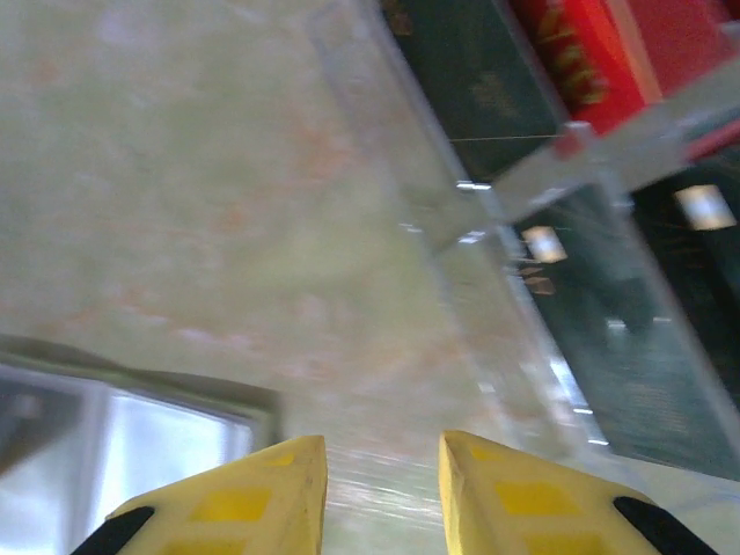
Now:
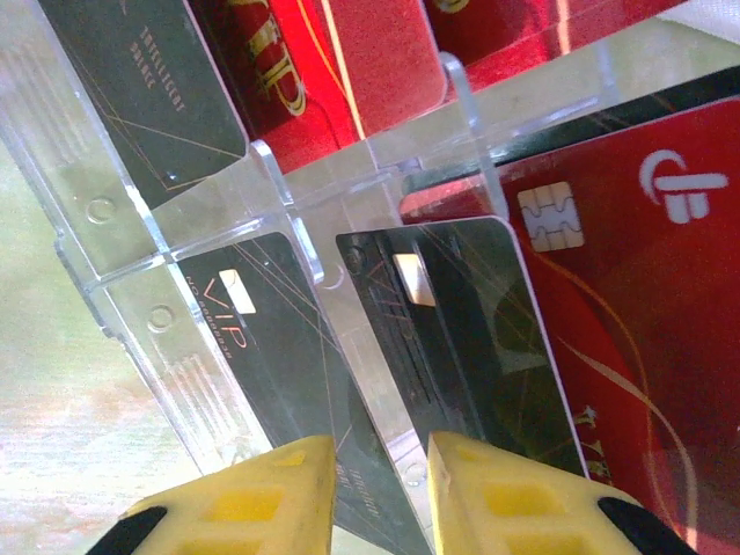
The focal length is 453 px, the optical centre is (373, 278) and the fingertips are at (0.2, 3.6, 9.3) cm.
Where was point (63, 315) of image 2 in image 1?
[403, 289]
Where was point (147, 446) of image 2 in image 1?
[454, 392]
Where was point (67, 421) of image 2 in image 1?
[400, 368]
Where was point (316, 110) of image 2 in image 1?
[610, 94]
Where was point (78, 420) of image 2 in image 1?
[408, 368]
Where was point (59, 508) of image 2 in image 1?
[394, 434]
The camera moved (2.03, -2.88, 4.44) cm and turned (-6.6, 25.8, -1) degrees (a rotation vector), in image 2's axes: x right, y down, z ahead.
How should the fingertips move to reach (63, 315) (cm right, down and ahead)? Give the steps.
In image 1: (403, 289)
Lens distortion: small
With the camera's turn undone = (403, 289) rotated by (6.6, -25.8, 1) degrees = (190, 233)
Disparity in x = 190 − 63 = 127 px
Pixels from centre = 190 − 373 = -183 px
Depth = (focal length × move right − pixels from centre × move ahead) / disparity = (453 × 2.03 − (-183) × 4.44) / 127 = (919.59 − (-812.52)) / 127 = 1732.11 / 127 = 13.6 cm
Right of the camera ≈ -9.5 cm
Down from the camera ≈ 1.1 cm
Offset = (right, down, depth) − fingertips = (-9.5, 1.1, 13.6) − (0.2, 3.6, 9.3) = (-9.7, -2.5, 4.3) cm
Between the fingers? no
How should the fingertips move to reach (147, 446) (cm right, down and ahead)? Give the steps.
In image 1: (454, 392)
Lens distortion: small
With the camera's turn undone = (454, 392) rotated by (6.6, -25.8, 1) degrees = (245, 339)
Disparity in y = 339 − 446 = -107 px
Pixels from centre = 339 − 278 = 61 px
Depth = (focal length × move down − pixels from centre × move ahead) / disparity = (453 × (-2.88) − 61 × 4.44) / (-107) = (-1304.64 − 270.84) / (-107) = -1575.48 / (-107) = 14.7 cm
Right of the camera = (x − centre x) × depth / focal length = (147 − 373) × 14.7 / 453 = -7.3 cm
Down from the camera = (y − centre y) × depth / focal length = (446 − 278) × 14.7 / 453 = 5.5 cm
Offset = (right, down, depth) − fingertips = (-7.3, 5.5, 14.7) − (0.2, 3.6, 9.3) = (-7.5, 1.9, 5.4) cm
Between the fingers? no
